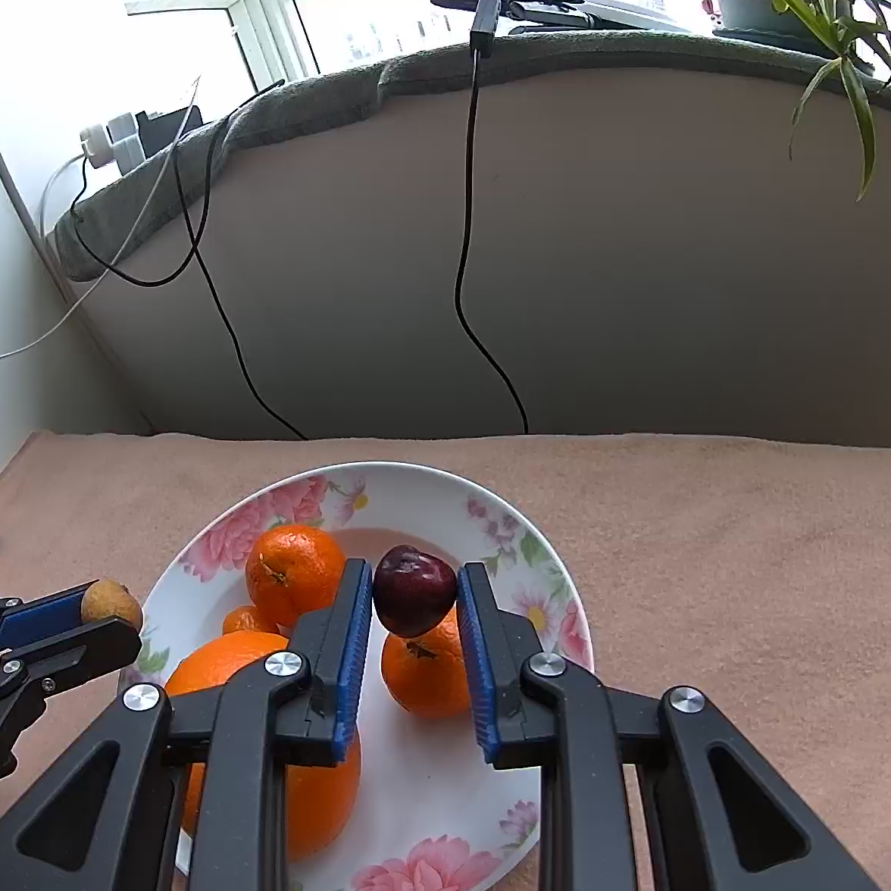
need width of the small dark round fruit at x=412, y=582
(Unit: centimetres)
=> 2.1cm
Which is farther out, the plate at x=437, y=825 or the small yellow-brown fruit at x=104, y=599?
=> The small yellow-brown fruit
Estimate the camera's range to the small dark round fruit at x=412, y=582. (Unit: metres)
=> 0.113m
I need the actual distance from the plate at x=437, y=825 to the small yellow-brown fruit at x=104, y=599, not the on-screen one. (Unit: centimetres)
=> 13.5cm
